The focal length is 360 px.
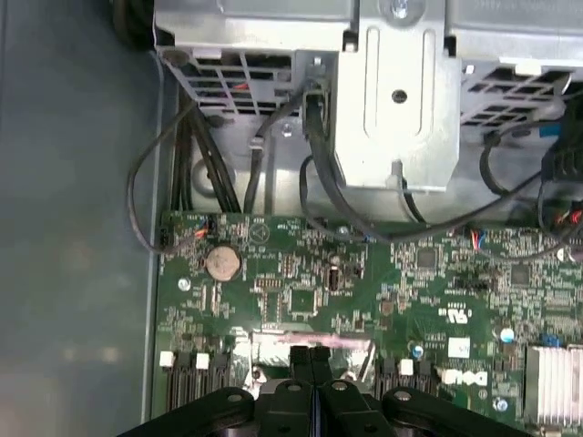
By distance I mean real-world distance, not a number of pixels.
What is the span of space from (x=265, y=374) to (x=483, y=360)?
13.2cm

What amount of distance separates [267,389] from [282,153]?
0.511 feet

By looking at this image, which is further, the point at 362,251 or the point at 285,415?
the point at 362,251

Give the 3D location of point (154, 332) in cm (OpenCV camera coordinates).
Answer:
(-8.2, 6.7, 21.9)

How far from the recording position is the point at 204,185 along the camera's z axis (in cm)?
23.5

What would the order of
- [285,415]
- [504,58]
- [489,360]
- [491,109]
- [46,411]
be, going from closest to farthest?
[285,415] → [46,411] → [504,58] → [491,109] → [489,360]

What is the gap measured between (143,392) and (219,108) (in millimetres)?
174

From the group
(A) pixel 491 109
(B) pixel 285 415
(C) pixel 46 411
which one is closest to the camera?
(B) pixel 285 415

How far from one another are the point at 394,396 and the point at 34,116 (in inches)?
5.30

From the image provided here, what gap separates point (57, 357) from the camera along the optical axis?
0.125 meters

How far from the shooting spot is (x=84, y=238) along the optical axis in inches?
5.47

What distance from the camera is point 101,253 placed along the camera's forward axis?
0.154 meters

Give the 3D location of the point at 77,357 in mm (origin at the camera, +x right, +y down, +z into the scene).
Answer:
(-82, 53, 139)

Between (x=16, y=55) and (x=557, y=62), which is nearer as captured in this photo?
(x=16, y=55)

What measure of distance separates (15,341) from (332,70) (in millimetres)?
144

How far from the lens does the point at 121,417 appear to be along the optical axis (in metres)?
0.185

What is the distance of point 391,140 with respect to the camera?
13.8cm

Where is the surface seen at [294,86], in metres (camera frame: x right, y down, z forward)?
(0.003, -0.067, 0.177)

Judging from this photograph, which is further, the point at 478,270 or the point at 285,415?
the point at 478,270

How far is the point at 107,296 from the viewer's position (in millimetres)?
163

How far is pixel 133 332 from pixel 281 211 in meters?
0.111

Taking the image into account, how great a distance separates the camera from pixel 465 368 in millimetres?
217

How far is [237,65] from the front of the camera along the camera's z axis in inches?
6.24
